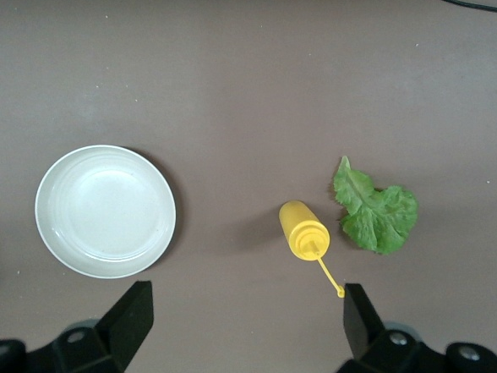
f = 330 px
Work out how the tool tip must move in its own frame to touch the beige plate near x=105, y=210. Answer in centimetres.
left: 23.9 / down: 3.7 / forward: 32.8
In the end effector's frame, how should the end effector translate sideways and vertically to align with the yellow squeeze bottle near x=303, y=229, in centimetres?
right: 4.8 / down: 3.1
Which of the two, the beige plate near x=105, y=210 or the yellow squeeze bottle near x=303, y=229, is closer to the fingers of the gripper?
yellow squeeze bottle
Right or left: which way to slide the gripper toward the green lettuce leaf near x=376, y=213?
right
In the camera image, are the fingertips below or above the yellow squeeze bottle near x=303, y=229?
below
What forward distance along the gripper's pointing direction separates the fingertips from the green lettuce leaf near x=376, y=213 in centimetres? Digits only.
34.1
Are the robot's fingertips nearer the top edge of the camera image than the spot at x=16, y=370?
yes
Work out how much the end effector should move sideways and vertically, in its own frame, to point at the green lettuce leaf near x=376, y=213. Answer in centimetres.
right: 17.6 / down: 4.6
